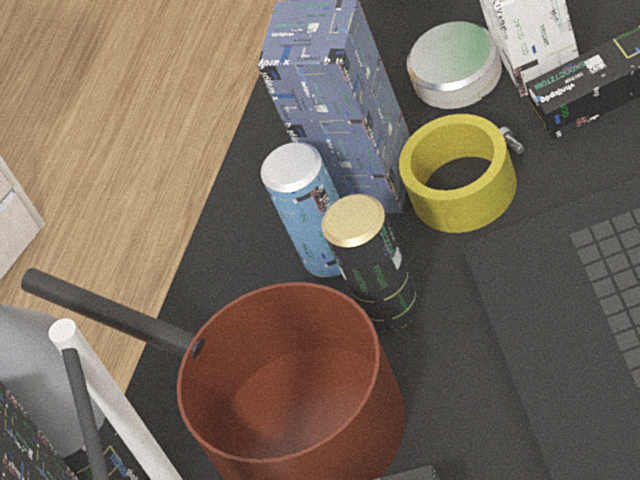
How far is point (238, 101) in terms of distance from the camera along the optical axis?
9.562 feet

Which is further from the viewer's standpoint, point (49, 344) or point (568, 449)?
point (568, 449)

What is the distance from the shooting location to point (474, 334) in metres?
1.546

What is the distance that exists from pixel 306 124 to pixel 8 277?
4.448 ft

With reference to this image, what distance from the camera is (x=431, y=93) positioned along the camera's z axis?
66.49 inches

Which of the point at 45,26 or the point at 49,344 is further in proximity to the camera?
the point at 45,26

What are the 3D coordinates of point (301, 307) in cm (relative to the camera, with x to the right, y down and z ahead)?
(-1.6, 5.7, 153.4)

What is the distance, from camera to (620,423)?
1.442m

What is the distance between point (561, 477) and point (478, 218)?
273mm

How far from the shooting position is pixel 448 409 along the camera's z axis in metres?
1.509

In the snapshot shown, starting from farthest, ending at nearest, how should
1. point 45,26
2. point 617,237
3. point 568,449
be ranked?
point 45,26 → point 617,237 → point 568,449

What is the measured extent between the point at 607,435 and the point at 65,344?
492 millimetres

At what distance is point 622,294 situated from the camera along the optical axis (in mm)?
1513

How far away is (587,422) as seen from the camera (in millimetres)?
1451

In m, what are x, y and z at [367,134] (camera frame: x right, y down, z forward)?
(0.041, -0.090, 1.560)

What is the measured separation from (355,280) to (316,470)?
0.171m

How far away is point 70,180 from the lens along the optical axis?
291.5 centimetres
